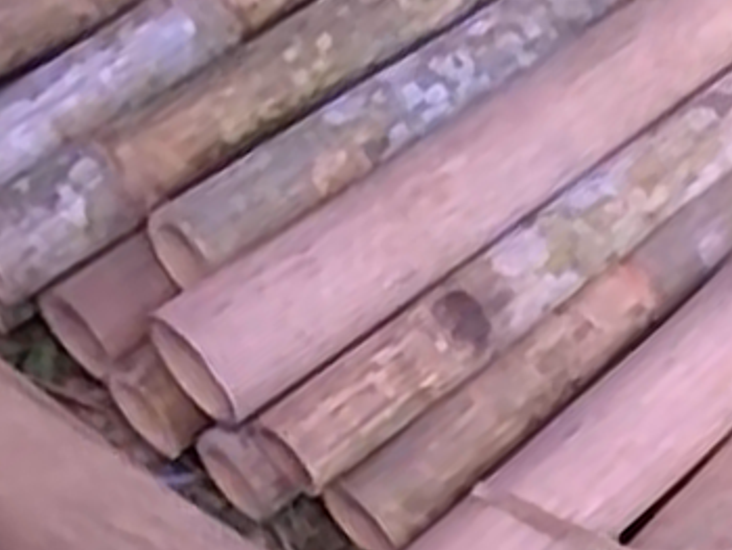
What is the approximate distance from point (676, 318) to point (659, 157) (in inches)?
3.37

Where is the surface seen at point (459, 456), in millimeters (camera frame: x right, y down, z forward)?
(46, 90, 788)

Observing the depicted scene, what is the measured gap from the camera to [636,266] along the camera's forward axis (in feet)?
2.744

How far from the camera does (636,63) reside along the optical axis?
84.7 centimetres

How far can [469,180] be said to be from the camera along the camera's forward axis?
2.606ft

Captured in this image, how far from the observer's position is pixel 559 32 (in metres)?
0.892

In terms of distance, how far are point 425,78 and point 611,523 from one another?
260mm

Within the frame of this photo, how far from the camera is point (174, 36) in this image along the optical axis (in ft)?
2.881

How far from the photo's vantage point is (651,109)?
0.847 m

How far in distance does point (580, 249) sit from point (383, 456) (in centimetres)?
14.5

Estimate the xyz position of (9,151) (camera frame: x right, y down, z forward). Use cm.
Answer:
(-18.0, -6.2, 83.7)

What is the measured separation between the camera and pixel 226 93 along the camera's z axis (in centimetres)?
85.6

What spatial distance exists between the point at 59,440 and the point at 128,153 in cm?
26.0

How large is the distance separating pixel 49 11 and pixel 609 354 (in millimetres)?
348

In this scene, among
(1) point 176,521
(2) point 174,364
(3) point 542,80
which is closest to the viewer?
(1) point 176,521

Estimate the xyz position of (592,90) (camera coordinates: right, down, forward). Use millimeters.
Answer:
(117, -95, 832)

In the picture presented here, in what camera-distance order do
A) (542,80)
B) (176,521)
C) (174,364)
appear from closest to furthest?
1. (176,521)
2. (174,364)
3. (542,80)

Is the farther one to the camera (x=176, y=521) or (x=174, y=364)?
(x=174, y=364)

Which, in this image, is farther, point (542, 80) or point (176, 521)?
point (542, 80)

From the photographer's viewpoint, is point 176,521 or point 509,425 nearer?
point 176,521

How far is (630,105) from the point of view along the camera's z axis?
0.841 meters

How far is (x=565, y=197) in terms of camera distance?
820 mm

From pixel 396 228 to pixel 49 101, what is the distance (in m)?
0.211
